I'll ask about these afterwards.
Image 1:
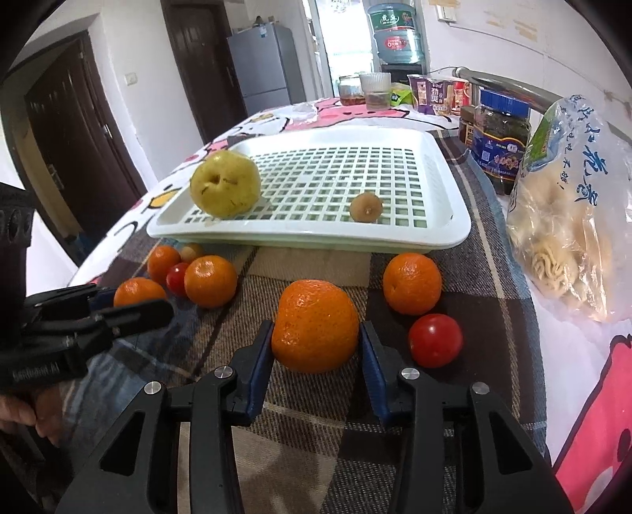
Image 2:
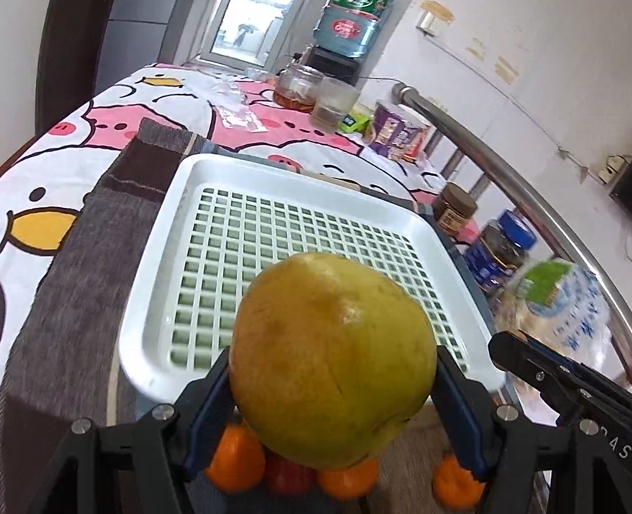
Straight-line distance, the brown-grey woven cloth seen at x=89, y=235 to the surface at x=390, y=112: 0.60 m.
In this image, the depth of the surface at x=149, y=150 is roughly 0.33 m.
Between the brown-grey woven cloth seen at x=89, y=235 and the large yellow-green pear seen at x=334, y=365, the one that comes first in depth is the large yellow-green pear.
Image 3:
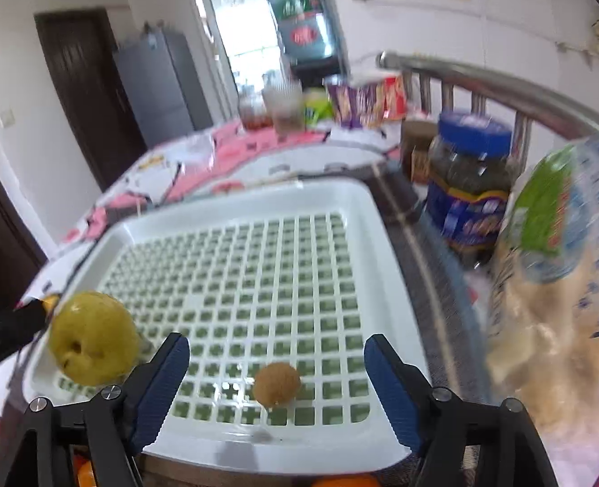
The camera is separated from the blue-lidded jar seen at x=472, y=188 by 0.17 m.
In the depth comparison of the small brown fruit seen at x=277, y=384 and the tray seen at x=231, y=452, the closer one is the tray.
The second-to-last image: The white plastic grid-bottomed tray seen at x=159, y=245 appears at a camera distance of 0.20 m.
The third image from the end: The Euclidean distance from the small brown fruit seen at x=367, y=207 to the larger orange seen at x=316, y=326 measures 0.12 m.
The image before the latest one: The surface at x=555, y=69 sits 0.98 m from the camera.
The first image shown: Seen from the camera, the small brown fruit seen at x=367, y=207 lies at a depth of 0.18 m.
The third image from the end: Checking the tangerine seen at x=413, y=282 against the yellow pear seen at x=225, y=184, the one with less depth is the tangerine.
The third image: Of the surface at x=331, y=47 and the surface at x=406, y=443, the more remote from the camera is the surface at x=331, y=47.
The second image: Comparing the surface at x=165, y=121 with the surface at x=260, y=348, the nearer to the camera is the surface at x=260, y=348.
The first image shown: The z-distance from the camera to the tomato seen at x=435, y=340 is 0.11 m.
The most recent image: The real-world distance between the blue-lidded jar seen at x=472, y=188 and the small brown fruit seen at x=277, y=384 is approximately 0.18 m.
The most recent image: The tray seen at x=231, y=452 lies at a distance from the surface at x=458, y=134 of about 0.24 m.
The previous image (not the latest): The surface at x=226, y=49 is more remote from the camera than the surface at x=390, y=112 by 1.82 m.
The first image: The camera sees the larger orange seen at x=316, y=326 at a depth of 0.09 m.
